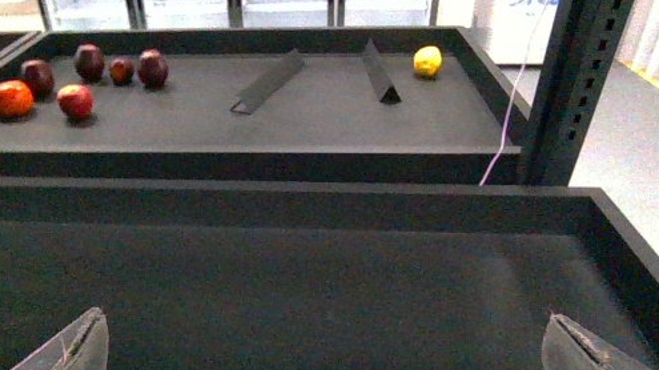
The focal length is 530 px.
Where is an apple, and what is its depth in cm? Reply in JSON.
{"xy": [76, 103], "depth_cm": 115.3}
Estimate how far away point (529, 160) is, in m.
0.79
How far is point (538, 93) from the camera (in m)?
0.75
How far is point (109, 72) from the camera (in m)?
1.32
